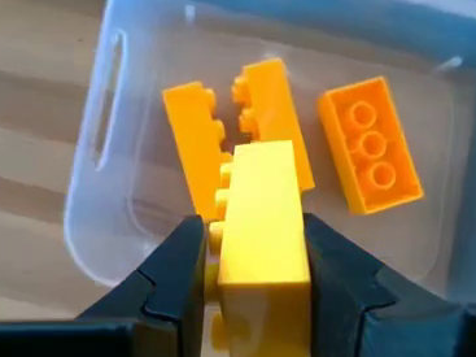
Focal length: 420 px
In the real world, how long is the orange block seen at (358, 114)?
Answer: 6.3 cm
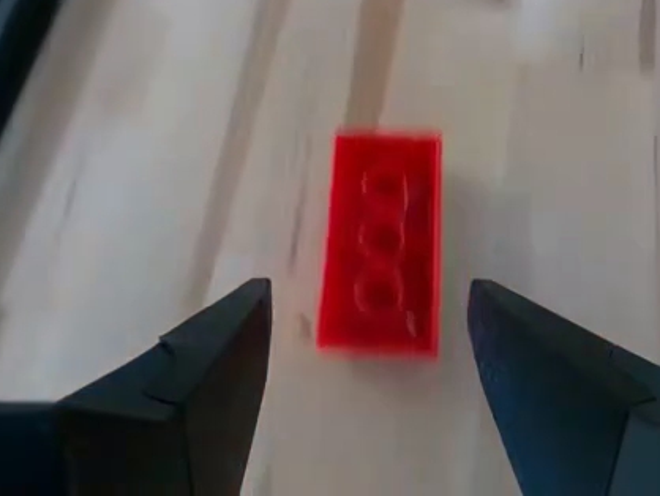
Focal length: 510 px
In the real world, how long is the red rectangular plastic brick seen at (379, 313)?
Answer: 6.3 cm
